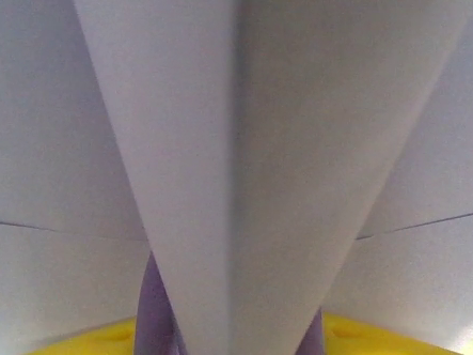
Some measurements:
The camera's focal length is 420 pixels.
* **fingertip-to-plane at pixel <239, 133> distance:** 5.3 centimetres
